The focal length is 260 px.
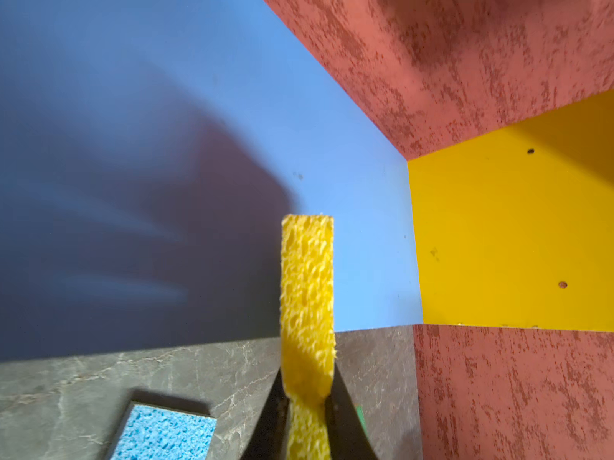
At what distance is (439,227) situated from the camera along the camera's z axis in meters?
0.310

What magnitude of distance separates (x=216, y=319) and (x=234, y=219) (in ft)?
0.146

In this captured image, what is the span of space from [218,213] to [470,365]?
0.715 meters

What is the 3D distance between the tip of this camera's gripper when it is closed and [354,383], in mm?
389

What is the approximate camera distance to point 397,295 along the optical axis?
10.29 inches

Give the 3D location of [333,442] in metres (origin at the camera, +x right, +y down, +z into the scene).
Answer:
(0.006, 0.049, 0.064)

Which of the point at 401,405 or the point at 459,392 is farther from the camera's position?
the point at 459,392

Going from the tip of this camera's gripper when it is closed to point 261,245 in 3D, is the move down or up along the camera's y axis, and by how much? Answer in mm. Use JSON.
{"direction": "up", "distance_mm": 42}

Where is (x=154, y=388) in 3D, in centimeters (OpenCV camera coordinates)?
(-12.8, 12.4, 21.7)

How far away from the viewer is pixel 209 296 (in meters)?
0.113

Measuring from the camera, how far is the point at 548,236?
24.2 centimetres

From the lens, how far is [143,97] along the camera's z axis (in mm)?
105

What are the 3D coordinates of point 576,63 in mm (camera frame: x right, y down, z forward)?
(363, -210, 344)

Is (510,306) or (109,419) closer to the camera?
(109,419)

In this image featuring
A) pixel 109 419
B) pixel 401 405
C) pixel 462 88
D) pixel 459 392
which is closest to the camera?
pixel 109 419

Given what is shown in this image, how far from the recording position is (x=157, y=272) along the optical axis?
9.9 cm

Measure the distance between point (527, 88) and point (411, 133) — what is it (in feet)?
0.564

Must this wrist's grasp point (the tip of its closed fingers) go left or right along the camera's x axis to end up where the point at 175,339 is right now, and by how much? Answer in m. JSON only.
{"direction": "left", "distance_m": 0.051}

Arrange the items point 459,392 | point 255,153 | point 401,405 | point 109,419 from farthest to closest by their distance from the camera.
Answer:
point 459,392 → point 401,405 → point 109,419 → point 255,153

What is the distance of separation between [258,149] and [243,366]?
22.9cm

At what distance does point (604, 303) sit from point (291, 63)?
1.024 feet

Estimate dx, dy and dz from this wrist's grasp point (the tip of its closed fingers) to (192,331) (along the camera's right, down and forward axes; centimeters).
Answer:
(-4.7, -1.1, 1.0)

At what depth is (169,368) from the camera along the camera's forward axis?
22.8 centimetres

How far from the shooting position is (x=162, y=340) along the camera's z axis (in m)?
0.097

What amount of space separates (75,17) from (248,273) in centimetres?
11.2

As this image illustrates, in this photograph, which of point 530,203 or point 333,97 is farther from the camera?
point 530,203

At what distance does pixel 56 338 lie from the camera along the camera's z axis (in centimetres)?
7.6
